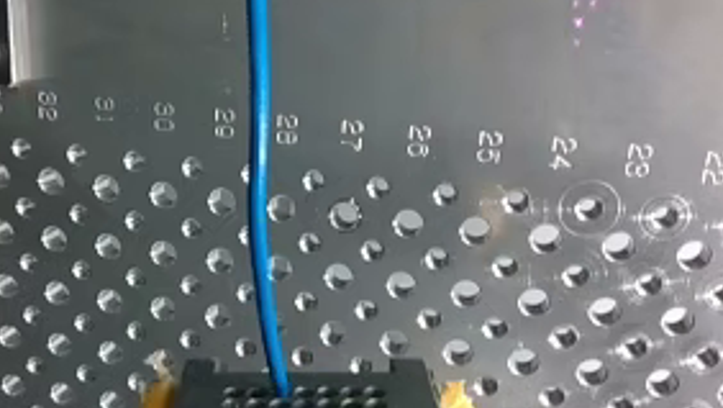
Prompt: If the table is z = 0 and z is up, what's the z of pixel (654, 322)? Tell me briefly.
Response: Its height is 0.0 cm.

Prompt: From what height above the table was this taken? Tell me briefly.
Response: It's 23.0 cm up.

